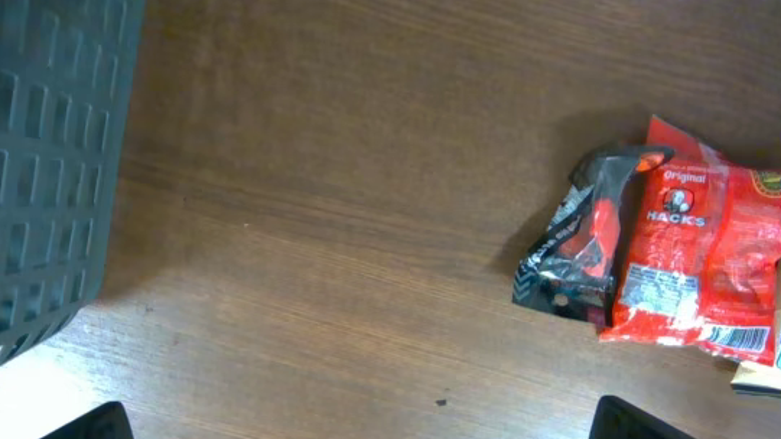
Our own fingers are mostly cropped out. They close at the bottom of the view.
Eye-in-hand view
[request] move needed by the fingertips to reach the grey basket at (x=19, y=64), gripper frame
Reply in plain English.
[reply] 16.7 cm to the left, 5.8 cm up and 17.1 cm forward, relative to the hand.
